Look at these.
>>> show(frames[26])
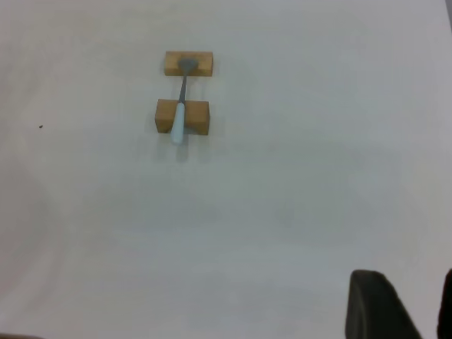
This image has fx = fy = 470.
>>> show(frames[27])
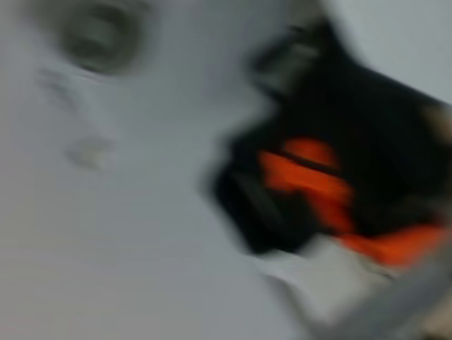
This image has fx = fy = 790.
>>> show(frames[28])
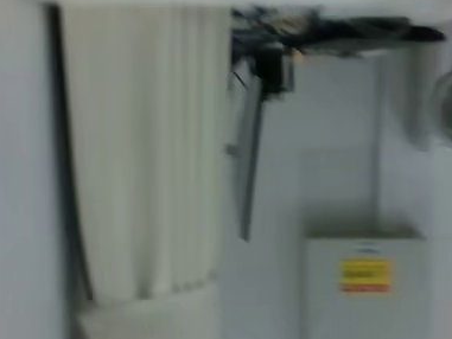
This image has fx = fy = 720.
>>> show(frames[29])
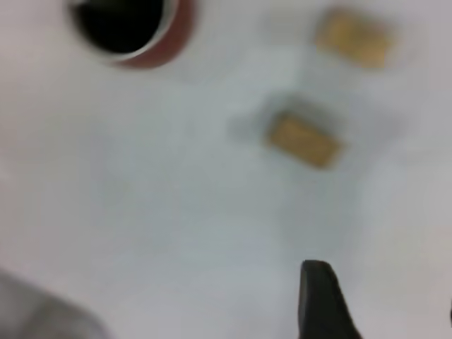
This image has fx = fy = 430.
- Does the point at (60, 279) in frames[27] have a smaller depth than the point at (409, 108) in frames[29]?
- Nope.
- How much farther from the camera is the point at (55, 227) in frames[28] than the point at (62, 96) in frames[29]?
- 45.4 centimeters.
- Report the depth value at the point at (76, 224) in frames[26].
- 49.9 centimeters.
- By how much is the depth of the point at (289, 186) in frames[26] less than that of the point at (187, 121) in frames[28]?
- 36.3 centimeters.
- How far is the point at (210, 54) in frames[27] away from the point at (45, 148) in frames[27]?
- 70.4 centimeters.
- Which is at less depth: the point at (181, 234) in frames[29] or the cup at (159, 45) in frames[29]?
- The cup at (159, 45) in frames[29].
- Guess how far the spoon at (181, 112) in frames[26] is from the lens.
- 53.5 centimeters.
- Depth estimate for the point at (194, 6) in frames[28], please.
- 86.0 centimeters.
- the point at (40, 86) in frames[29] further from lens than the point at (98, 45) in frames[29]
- Yep.
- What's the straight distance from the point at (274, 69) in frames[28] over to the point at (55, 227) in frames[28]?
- 170.4 centimeters.
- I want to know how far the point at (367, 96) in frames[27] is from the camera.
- 133.3 centimeters.
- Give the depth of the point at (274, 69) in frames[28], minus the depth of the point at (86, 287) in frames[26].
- 200.9 centimeters.
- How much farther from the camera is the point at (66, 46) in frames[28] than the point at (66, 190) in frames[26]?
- 31.6 centimeters.
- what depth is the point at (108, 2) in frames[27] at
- 258.4 centimeters.
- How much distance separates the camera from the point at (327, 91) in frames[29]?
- 39.2 centimeters.
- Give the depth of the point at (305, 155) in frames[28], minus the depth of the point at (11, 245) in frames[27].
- 64.0 centimeters.
